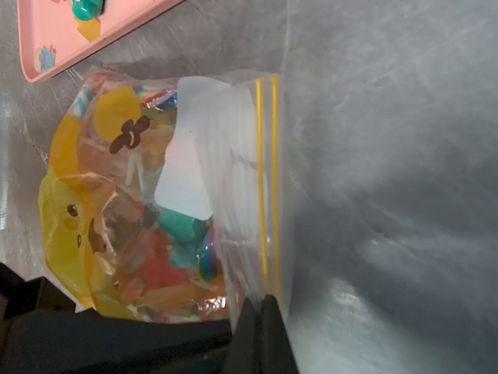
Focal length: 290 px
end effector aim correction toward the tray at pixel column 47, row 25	Left by 20.2 cm and up by 6.2 cm
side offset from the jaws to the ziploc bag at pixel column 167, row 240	Left by 4.5 cm
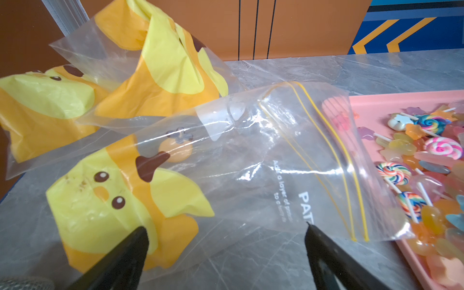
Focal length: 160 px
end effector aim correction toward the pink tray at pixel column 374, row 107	Right by 22.9 cm and up by 2.0 cm
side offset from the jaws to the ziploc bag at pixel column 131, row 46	Left by 7.1 cm
